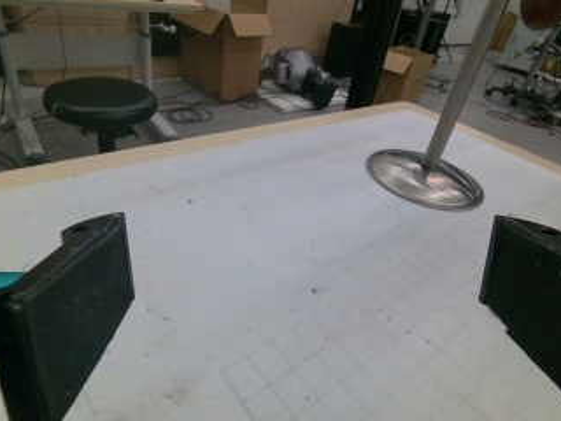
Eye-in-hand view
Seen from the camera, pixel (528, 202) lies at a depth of 1.6 ft.
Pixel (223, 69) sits 7.5 ft from the camera.
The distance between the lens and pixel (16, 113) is 5.4 ft.
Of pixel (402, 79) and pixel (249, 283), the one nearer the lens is pixel (249, 283).
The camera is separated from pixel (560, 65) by 11.6 ft.
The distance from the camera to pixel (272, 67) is 8.8 ft.
